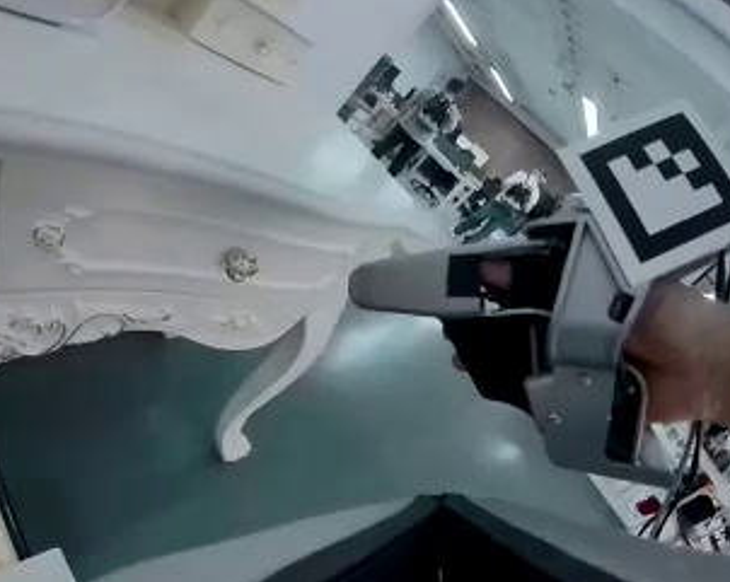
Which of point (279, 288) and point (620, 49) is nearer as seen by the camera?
point (279, 288)

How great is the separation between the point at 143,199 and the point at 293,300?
0.234 m

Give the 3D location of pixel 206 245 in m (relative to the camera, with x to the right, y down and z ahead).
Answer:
(-0.142, -0.042, 0.328)

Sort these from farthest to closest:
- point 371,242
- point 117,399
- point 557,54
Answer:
point 557,54 > point 117,399 > point 371,242

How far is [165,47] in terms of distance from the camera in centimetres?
35.2

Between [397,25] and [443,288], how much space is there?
79.6 cm

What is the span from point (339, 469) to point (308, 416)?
0.644ft

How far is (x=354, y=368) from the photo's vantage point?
148.2 cm

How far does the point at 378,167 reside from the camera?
0.579 m

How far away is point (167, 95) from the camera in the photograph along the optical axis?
285mm

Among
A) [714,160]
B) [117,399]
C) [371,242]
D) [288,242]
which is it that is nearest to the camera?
[714,160]

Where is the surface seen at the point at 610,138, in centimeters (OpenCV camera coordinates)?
(9.5, -6.4, 12.0)

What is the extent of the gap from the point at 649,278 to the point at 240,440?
0.907 meters

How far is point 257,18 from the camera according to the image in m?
0.429

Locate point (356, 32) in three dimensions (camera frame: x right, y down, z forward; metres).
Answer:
(-0.037, -0.527, 0.679)

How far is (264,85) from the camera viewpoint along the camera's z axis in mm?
492

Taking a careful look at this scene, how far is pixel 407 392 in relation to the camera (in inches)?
62.30

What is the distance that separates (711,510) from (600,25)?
13.161 feet

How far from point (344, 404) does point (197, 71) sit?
1.132m

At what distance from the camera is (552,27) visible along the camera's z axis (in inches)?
122.87

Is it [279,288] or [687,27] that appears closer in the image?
[279,288]

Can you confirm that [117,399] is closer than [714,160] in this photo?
No

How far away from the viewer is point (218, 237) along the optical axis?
32.8 cm
